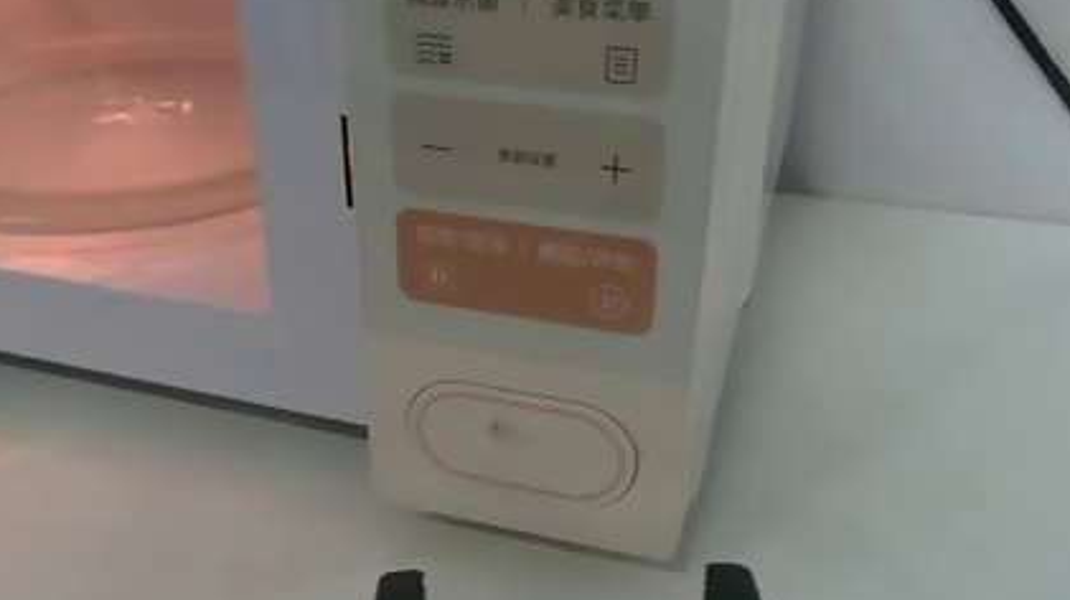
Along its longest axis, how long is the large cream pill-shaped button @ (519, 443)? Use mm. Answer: The physical length of the large cream pill-shaped button @ (519, 443) comes to roughly 57 mm.
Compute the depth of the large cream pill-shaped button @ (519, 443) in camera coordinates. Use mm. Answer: The z-distance from the camera to the large cream pill-shaped button @ (519, 443) is 241 mm.
